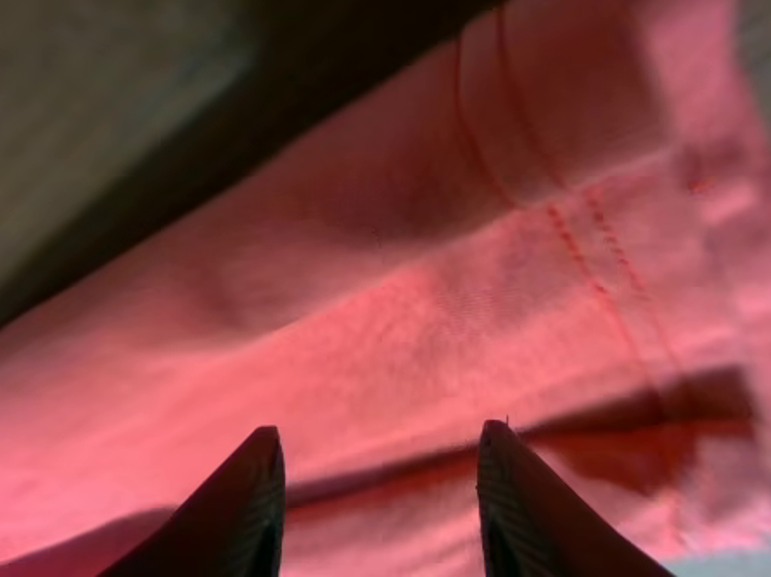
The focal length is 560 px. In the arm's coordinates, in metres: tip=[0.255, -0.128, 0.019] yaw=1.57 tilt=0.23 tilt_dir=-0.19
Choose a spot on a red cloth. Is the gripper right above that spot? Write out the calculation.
Red cloth: at (510, 251)
Going straight down, the gripper lands at: (381, 370)
Offset right in the image ≈ 0.021 m
Offset up in the image ≈ 0.032 m
Image right, in the arm's axes = (cos(yaw), sin(yaw)) = (cos(1.57), sin(1.57)) = (0.001, 1.000)
Image up, in the arm's axes = (-sin(yaw), cos(yaw)) = (-1.000, 0.001)
Move = offset right × image right + offset up × image up = 0.021 × (0.001, 1.000) + 0.032 × (-1.000, 0.001) = (-0.032, 0.021) m
Target = tip + move = (0.255, -0.128) + (-0.032, 0.021) = (0.223, -0.107) m
Length of the move = √((-0.032)² + 0.021²) = 0.038 m
Lined up (within 0.02 m)? 0.038 ≥ 0.02, so no
